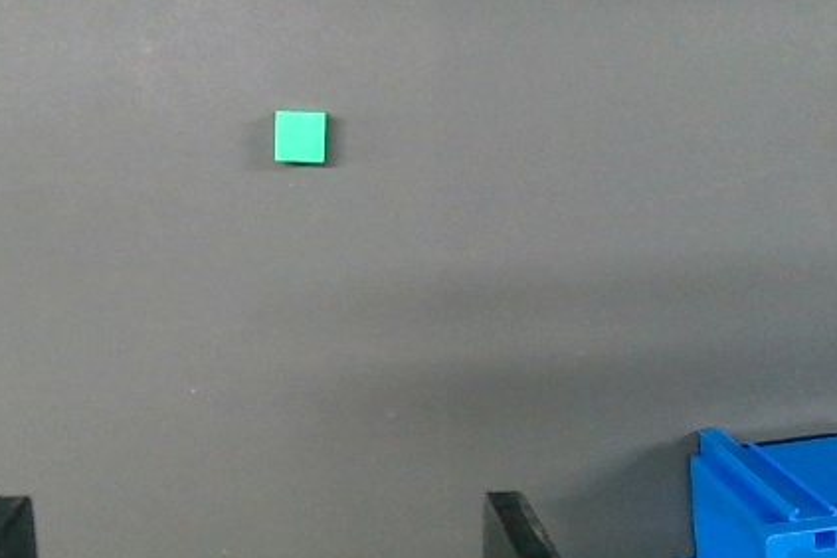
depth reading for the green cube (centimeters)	55
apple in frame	no
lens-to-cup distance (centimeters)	cup not found
